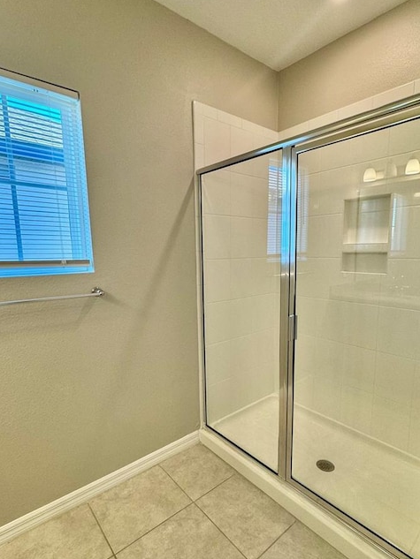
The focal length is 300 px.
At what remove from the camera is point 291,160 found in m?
1.53

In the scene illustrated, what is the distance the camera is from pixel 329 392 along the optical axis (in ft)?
6.87

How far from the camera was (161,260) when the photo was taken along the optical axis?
1.78 metres

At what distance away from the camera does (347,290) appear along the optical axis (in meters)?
1.97

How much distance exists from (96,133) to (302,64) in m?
1.53

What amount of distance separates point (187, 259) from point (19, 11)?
1301 millimetres

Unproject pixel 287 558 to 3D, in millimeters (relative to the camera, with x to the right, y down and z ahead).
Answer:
(334, 1194, 1200)

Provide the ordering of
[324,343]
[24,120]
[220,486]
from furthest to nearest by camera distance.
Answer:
[324,343] > [220,486] > [24,120]

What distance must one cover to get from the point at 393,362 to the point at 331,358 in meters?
0.42

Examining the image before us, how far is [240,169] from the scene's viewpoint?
6.55 ft

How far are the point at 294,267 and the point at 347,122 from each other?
70 cm

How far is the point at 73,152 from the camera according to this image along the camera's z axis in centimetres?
148

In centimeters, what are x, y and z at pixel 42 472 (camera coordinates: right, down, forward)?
(-81, 94, 144)

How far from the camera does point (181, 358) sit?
1920 millimetres

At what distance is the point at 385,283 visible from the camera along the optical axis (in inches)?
70.7

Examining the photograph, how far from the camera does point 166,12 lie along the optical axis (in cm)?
172

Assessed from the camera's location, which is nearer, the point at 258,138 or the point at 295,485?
the point at 295,485

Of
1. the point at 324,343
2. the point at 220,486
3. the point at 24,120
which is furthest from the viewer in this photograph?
the point at 324,343

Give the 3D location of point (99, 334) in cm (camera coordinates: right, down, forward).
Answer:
(-57, 29, 158)

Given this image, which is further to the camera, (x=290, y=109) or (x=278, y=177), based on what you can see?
(x=290, y=109)

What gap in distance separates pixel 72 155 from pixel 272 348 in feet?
5.98

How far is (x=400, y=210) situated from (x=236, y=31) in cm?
145

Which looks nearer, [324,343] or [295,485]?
[295,485]
